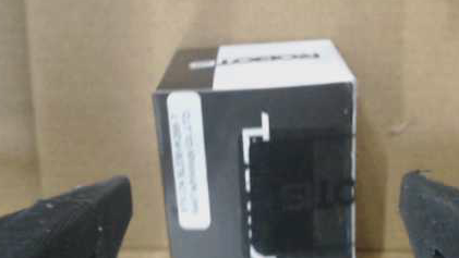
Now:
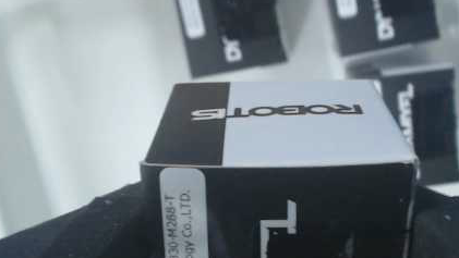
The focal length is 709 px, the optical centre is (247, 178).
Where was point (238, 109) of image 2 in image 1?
moved
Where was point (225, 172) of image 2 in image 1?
moved
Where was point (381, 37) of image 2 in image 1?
out of view
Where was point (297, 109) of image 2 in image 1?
moved
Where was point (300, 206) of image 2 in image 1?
moved
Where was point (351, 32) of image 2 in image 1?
out of view
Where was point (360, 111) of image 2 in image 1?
moved
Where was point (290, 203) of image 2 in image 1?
moved
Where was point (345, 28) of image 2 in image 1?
out of view
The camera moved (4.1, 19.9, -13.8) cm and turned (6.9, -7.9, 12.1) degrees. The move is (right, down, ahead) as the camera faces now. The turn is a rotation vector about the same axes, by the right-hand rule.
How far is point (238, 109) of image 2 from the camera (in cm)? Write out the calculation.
In image 1: it moved, so can't triangulate
Depth ~ 15.6 cm
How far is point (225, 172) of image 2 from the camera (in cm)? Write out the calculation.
In image 1: it moved, so can't triangulate
Depth ~ 12.7 cm
